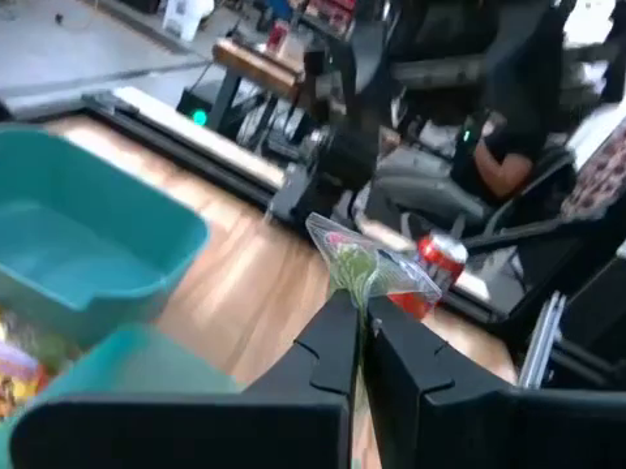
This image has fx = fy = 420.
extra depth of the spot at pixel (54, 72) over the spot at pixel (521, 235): 86.7 inches
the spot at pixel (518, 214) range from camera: 79.8 inches
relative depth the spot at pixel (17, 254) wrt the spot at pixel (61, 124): -8.3 inches
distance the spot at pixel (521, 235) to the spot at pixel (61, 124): 25.5 inches
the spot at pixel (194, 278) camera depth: 17.8 inches
